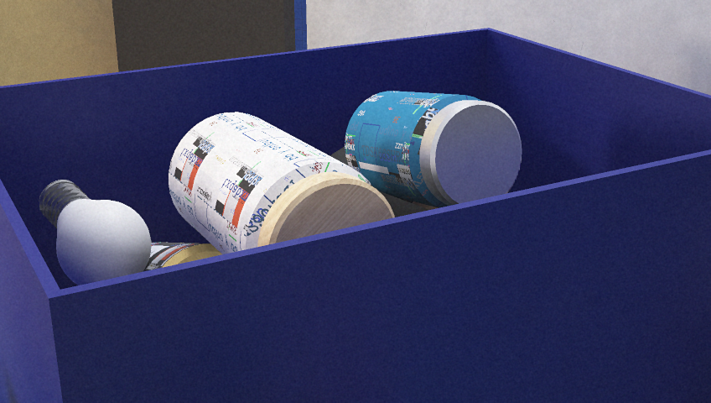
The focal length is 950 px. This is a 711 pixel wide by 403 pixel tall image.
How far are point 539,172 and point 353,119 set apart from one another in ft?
0.63

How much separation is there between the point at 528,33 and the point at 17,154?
1.603ft

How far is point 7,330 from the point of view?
1.580 feet

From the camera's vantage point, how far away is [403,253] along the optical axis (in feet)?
1.29

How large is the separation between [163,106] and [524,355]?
1.019 ft

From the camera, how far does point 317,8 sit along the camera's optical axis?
3.292ft

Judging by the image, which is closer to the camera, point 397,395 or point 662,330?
point 397,395

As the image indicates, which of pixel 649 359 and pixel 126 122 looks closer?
pixel 649 359

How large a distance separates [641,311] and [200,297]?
239mm

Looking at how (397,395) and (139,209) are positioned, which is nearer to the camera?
(397,395)

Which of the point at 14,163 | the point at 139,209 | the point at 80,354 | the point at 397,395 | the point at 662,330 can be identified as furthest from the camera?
the point at 139,209

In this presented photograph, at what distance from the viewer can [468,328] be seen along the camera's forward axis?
426 millimetres

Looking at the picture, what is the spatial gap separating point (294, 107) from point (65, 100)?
0.16 metres

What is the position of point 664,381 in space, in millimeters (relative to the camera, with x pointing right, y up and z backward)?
(165, -96, -509)

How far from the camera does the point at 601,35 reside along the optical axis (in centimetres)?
85.0

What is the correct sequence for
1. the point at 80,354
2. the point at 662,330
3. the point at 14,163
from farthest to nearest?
the point at 14,163, the point at 662,330, the point at 80,354

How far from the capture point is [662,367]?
504 mm

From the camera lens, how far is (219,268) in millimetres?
355

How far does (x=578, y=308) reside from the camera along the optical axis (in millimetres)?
457

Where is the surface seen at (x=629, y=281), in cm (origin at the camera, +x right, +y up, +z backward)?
(13.5, -3.9, -46.8)

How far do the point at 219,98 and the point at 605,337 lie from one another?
31.4 cm

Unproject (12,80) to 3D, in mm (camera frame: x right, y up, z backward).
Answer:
(-348, 123, -965)

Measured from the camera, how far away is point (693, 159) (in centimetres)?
46.1
